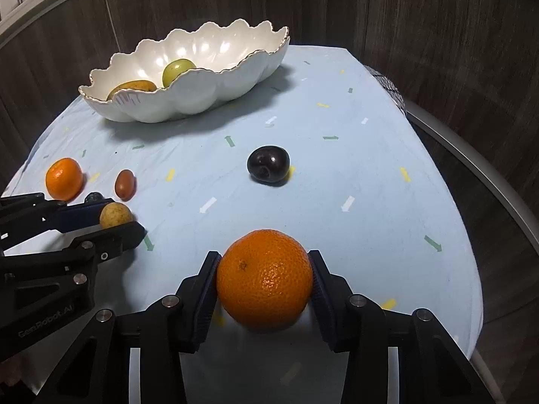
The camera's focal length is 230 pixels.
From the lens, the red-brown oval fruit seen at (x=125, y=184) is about sixteen centimetres away.
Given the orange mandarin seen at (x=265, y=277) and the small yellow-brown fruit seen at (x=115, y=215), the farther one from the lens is the small yellow-brown fruit.
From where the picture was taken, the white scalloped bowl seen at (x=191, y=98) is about nineteen centimetres away.
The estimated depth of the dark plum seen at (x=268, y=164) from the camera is fifteen centimetres.
